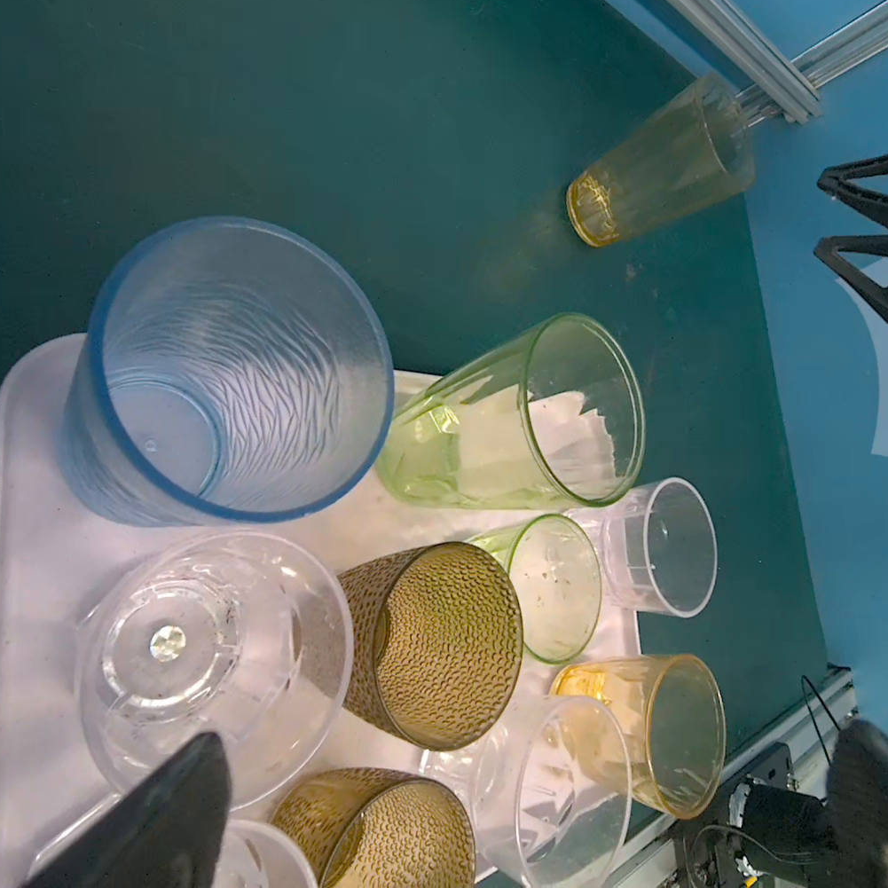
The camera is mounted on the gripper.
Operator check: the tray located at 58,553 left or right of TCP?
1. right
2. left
2.
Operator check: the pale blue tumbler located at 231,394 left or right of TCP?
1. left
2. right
1.
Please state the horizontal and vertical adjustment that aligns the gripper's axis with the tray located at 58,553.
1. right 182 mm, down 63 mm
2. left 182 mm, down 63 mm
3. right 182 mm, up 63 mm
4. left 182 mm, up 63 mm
2.
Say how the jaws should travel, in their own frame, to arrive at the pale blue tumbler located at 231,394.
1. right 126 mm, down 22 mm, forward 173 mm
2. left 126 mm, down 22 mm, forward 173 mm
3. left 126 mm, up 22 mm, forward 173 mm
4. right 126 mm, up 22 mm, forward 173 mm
2.
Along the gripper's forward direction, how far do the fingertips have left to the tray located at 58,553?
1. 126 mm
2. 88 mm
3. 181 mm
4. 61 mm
1.
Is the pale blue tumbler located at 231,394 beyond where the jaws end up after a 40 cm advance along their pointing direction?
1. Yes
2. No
2.
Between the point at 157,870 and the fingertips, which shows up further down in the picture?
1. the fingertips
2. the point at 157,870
2.
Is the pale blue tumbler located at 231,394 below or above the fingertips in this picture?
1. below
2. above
2.
